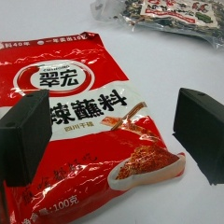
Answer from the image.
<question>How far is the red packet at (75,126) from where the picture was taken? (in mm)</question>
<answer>Approximately 173 mm.</answer>
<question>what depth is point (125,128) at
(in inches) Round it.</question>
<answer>Close to 7 in.</answer>
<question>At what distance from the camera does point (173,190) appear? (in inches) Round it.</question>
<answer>The depth is 6 in.</answer>
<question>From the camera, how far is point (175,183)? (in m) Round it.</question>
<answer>Estimated at 0.17 m.</answer>
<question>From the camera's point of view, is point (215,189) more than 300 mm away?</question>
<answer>no</answer>
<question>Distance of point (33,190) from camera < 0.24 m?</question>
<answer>yes</answer>
